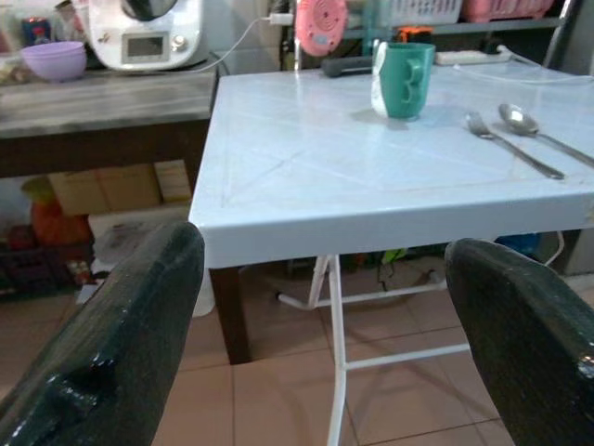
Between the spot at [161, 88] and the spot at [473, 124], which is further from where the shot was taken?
The spot at [161, 88].
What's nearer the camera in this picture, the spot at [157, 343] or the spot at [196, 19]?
The spot at [157, 343].
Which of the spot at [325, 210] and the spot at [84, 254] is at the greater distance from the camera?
The spot at [84, 254].
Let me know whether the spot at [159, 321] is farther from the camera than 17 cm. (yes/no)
No.
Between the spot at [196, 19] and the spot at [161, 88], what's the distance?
27.9 cm.
